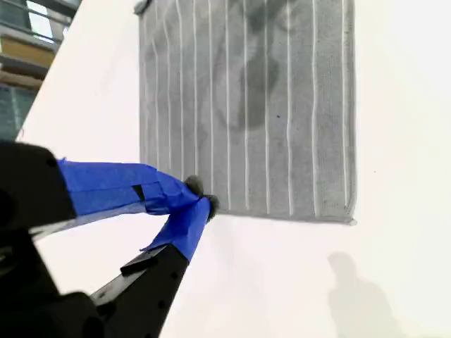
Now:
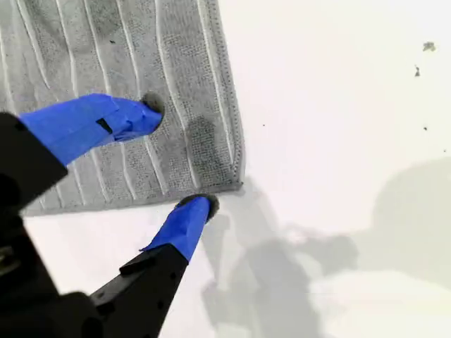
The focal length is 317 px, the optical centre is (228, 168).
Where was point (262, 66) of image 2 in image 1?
[379, 144]
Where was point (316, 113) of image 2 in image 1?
[414, 178]
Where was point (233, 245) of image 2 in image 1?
[337, 259]
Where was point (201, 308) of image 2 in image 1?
[302, 302]
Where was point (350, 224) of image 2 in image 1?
[430, 255]
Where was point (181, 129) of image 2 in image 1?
[312, 174]
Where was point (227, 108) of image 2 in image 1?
[350, 165]
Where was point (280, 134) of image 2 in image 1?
[386, 188]
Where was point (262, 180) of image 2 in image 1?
[368, 217]
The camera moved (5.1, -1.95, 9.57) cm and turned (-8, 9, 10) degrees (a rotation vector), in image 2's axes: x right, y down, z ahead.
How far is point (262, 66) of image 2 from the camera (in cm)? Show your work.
Match in image 1: (379, 144)
Lens distortion: small
Corrected for the turn = (379, 144) rotated by (8, -9, -10) degrees = (315, 81)
Parallax in x = 315 − 262 = 53 px
Pixels from centre = 315 − 228 = 87 px
Depth = (focal length × move right − pixels from centre × move ahead) / parallax = (317 × 5.1 − 87 × 9.57) / 53 = (1616.7 − 832.59) / 53 = 784.11 / 53 = 14.8 cm
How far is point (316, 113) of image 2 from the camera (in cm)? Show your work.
Match in image 1: (414, 178)
Lens distortion: small
Corrected for the turn = (414, 178) rotated by (8, -9, -10) degrees = (349, 108)
Parallax in x = 349 − 316 = 33 px
Pixels from centre = 349 − 228 = 121 px
Depth = (focal length × move right − pixels from centre × move ahead) / parallax = (317 × 5.1 − 121 × 9.57) / 33 = (1616.7 − 1157.97) / 33 = 458.73 / 33 = 13.9 cm
